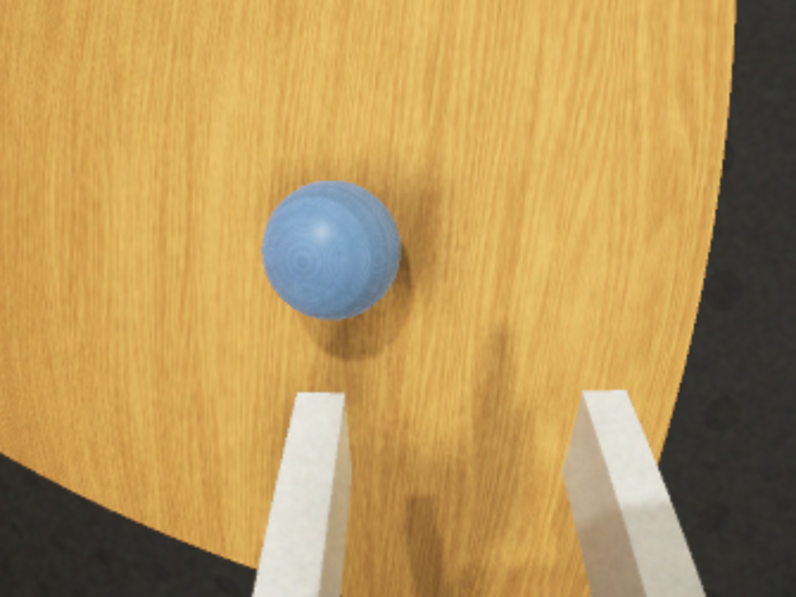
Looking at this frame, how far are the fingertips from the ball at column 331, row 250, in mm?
approximately 71 mm

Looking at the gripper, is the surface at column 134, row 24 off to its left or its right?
left

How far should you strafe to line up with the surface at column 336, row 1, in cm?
3.7 cm left

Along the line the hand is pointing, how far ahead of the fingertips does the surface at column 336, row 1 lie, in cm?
approximately 13.1 cm

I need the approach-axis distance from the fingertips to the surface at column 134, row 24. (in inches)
approximately 6.1 in

